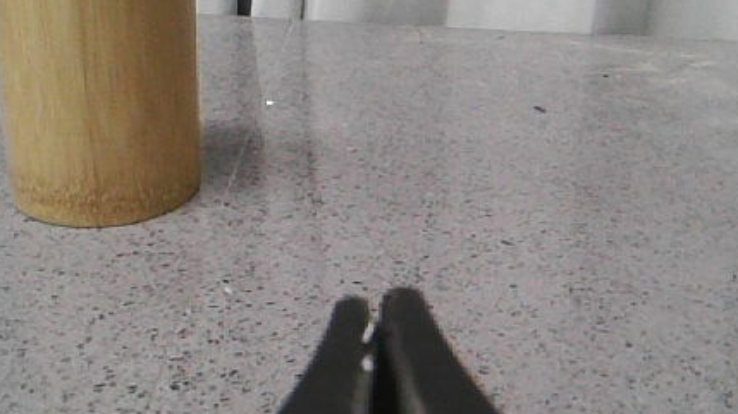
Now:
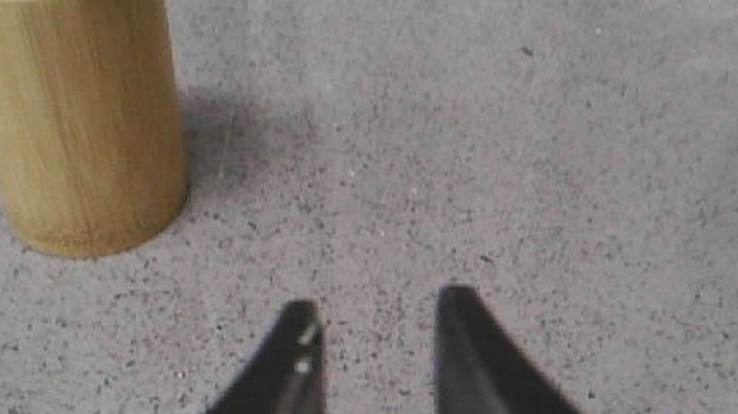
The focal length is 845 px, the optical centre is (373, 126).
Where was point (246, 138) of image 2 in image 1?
[260, 154]
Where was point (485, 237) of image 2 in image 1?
[506, 228]
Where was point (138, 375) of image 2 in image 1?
[136, 312]
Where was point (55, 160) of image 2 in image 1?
[74, 96]
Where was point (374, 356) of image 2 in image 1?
hidden
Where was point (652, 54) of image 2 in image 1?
[664, 115]
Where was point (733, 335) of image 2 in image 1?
out of view
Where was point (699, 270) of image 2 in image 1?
[733, 258]
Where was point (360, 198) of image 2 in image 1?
[375, 197]
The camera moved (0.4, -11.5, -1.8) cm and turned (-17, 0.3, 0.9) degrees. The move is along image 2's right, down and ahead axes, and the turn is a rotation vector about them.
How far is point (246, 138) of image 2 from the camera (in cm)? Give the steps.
In image 1: (260, 154)
Lens distortion: small
Without the rotation = (260, 154) rotated by (17, -0.3, -0.9) degrees = (250, -100)
Shift in y = -100 - 138 = -238 px
Pixels from centre = -100 - 126 = -226 px
Depth = (focal length × move down - pixels from centre × move ahead) / shift = (845 × (-11.5) - (-226) × (-1.8)) / (-238) = (-9717.5 - 406.8) / (-238) = -10124.3 / (-238) = 42.5 cm
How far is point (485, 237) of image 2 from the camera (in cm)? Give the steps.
In image 1: (506, 228)
Lens distortion: small
Without the rotation = (506, 228) rotated by (17, -0.3, -0.9) degrees = (502, -27)
Shift in y = -27 - 237 = -264 px
Pixels from centre = -27 - 126 = -153 px
Depth = (focal length × move down - pixels from centre × move ahead) / shift = (845 × (-11.5) - (-153) × (-1.8)) / (-264) = (-9717.5 - 275.4) / (-264) = -9992.9 / (-264) = 37.9 cm
